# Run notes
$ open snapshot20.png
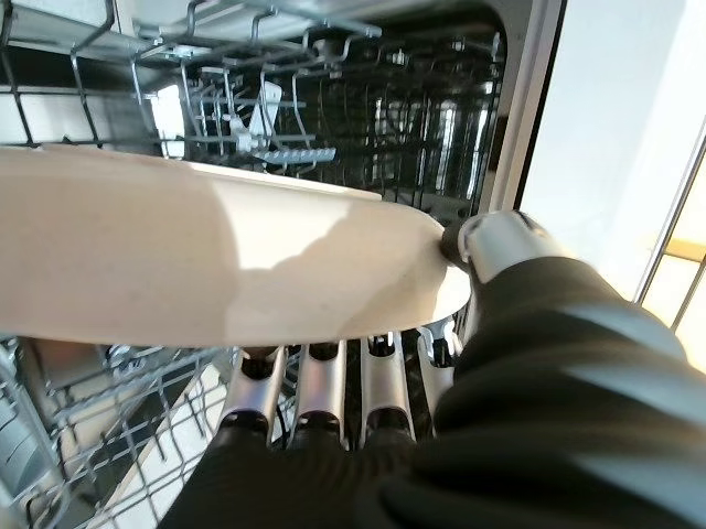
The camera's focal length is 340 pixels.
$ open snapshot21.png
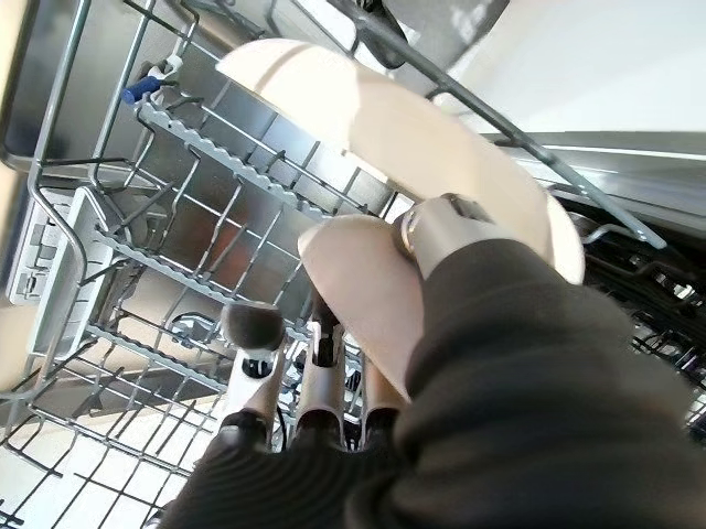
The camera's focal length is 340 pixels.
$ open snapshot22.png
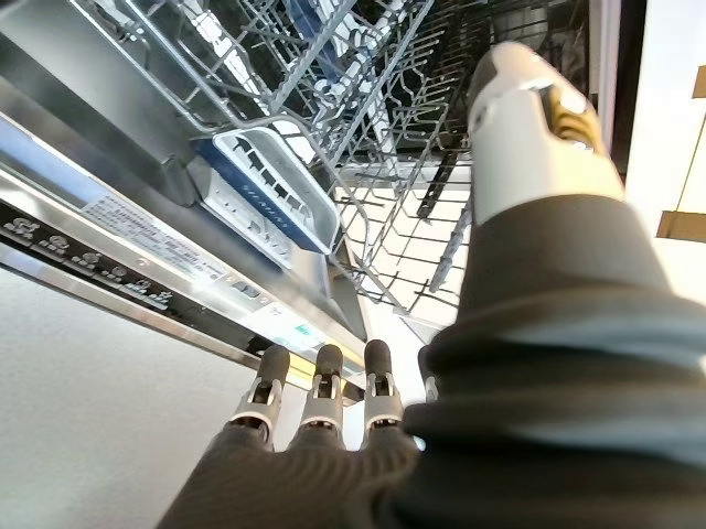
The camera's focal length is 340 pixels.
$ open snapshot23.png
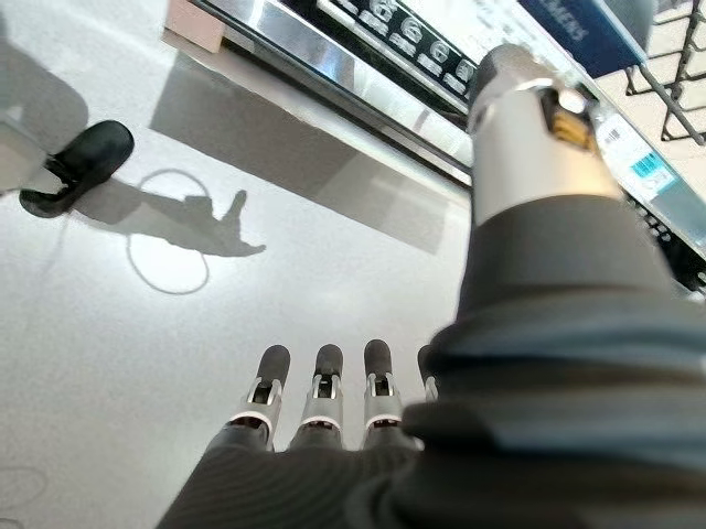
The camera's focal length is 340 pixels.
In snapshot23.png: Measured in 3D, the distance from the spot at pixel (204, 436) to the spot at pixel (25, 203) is five hundred millimetres.
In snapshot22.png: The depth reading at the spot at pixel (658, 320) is forty-five millimetres.
